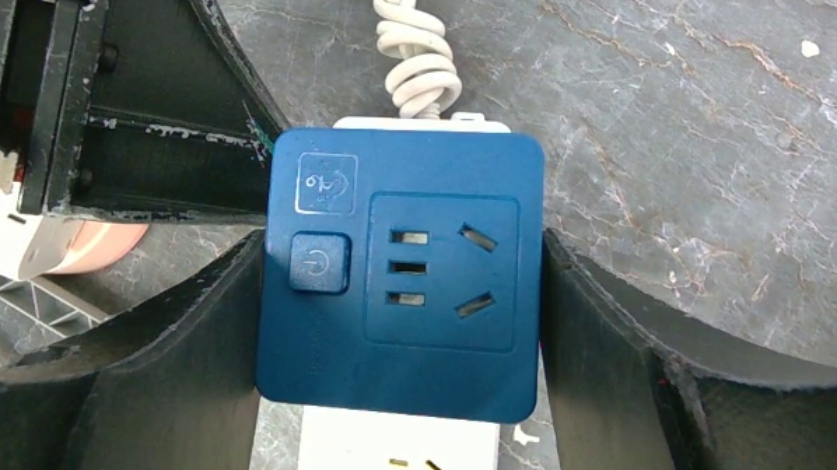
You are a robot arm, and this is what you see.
Question: how far are the fingertips from the blue cube plug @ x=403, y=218? No need to be exact.
Answer: Something like 2 centimeters.

